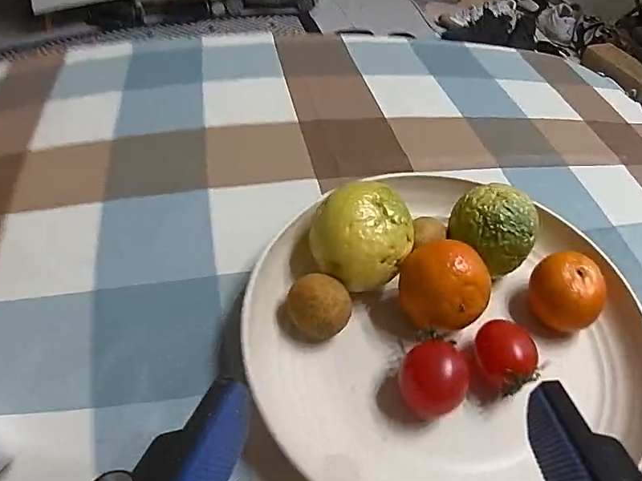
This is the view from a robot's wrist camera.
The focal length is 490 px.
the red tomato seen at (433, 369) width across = 0.029 metres
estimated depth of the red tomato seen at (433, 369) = 0.189 metres
